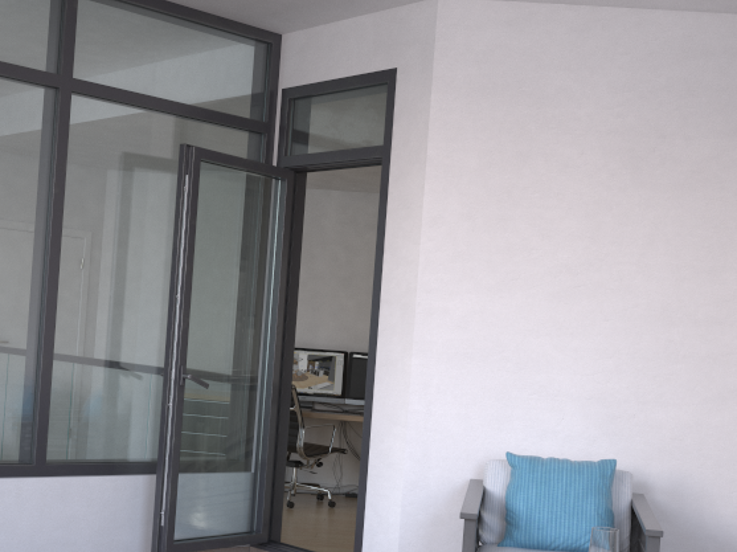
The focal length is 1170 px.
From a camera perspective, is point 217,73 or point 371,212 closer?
point 217,73

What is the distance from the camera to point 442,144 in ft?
18.4

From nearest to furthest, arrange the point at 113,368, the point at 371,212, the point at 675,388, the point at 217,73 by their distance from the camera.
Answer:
the point at 675,388 → the point at 113,368 → the point at 217,73 → the point at 371,212

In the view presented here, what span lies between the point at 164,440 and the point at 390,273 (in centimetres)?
137

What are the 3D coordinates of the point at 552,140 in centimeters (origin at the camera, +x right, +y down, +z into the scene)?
(86, -63, 558)

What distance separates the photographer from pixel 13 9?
5.49 m

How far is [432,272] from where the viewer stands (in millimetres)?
5566

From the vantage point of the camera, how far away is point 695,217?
18.1ft

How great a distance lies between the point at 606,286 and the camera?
5525 millimetres

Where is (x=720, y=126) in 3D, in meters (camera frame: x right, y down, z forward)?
(1.64, -0.69, 5.55)

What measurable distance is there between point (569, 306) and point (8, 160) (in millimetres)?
2698

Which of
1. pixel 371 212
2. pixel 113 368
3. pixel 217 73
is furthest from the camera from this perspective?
pixel 371 212

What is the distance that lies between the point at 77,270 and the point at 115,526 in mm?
1281

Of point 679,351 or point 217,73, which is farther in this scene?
point 217,73

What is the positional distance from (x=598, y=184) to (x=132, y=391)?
8.24ft

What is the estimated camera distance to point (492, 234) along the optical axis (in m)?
5.56

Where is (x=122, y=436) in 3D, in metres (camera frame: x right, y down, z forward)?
(-1.24, 0.81, 5.86)

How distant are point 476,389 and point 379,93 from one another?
1.57 metres

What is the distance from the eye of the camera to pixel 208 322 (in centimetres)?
591

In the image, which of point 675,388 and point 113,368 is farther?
point 113,368

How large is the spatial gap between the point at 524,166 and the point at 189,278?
66.9 inches

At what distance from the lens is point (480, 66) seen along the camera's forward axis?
18.4ft

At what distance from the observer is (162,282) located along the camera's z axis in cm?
603
